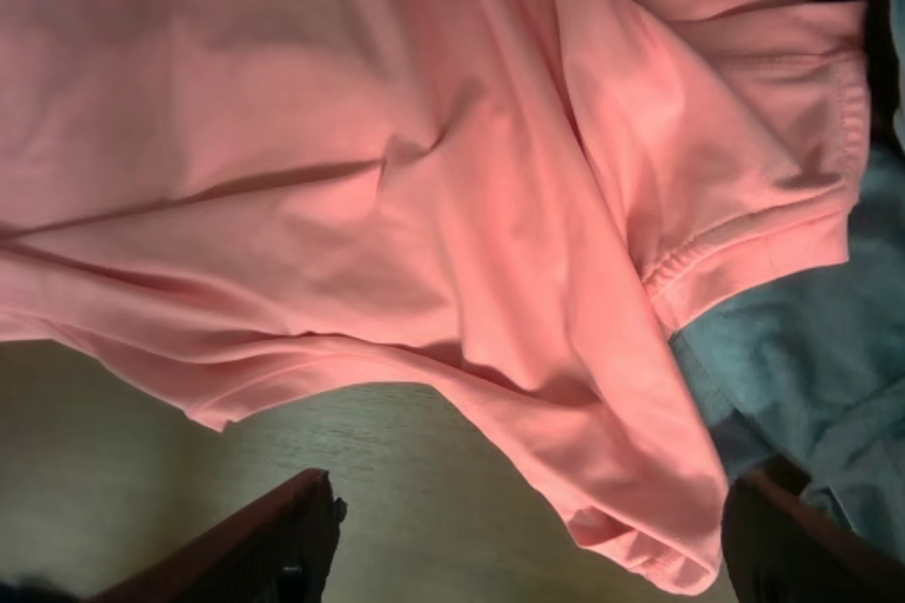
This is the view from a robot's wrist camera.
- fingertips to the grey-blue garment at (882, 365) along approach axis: 8.0 cm
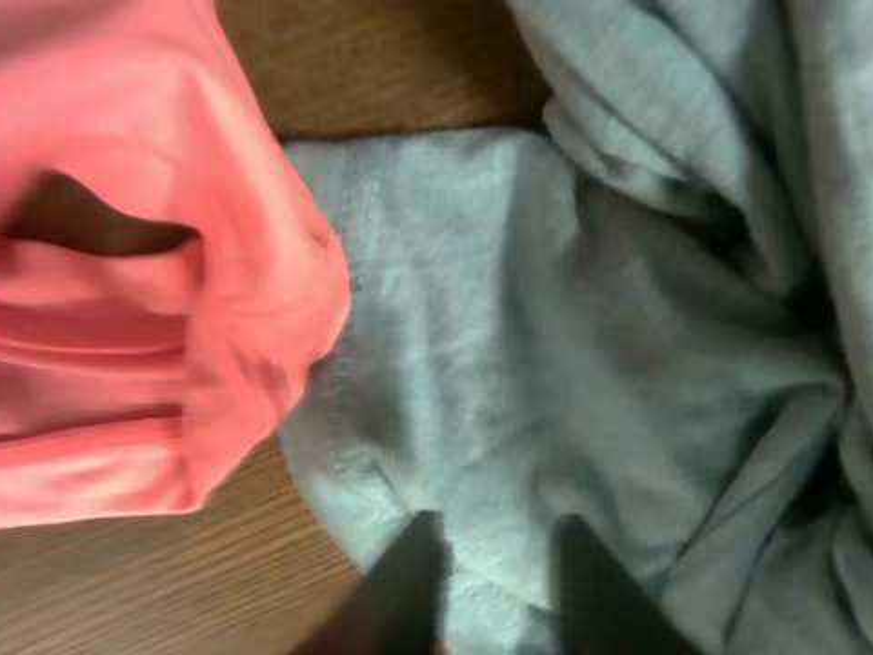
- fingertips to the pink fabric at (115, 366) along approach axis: 2.9 cm
